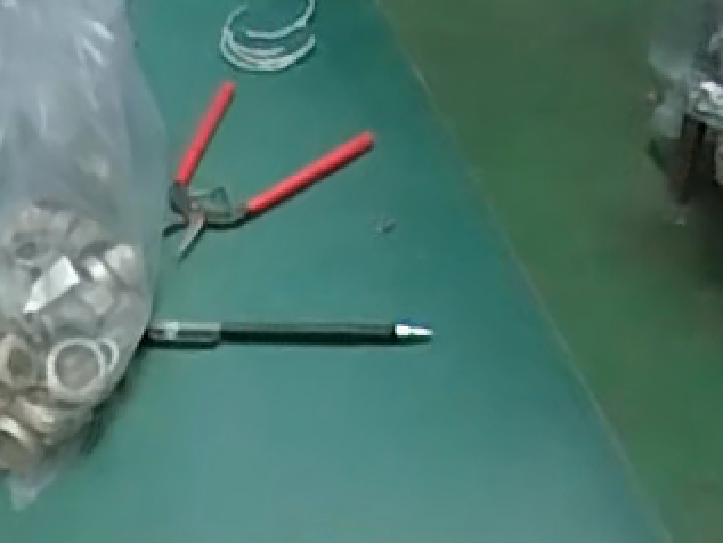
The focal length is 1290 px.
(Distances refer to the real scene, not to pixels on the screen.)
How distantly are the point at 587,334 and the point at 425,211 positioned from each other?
985mm

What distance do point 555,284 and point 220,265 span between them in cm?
110.9

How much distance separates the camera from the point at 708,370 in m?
1.631

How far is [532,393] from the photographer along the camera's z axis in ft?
2.202

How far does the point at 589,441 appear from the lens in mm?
651

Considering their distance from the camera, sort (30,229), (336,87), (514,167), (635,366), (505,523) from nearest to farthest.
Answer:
(505,523) → (30,229) → (336,87) → (635,366) → (514,167)

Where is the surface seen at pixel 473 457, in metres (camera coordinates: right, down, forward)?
(0.055, 0.091, 0.647)

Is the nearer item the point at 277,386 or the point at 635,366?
the point at 277,386

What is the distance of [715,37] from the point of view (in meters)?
1.472

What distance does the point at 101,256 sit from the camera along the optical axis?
693 millimetres

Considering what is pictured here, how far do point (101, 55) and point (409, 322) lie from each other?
213 millimetres

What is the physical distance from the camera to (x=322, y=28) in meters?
0.886

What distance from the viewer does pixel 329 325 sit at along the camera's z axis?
687 mm

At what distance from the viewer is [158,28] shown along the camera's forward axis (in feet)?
2.897

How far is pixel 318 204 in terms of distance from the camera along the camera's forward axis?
2.475 feet

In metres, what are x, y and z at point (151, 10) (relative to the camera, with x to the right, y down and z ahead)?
(-0.147, -0.183, 0.893)

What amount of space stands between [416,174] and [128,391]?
226 mm

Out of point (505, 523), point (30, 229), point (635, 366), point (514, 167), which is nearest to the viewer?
point (505, 523)

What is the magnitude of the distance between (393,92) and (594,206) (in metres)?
1.126

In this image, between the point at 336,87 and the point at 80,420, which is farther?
the point at 336,87

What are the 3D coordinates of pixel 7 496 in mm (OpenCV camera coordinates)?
(-170, 108, 623)

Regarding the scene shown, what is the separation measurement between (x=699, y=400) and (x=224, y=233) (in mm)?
1022

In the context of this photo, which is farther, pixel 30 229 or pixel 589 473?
pixel 30 229
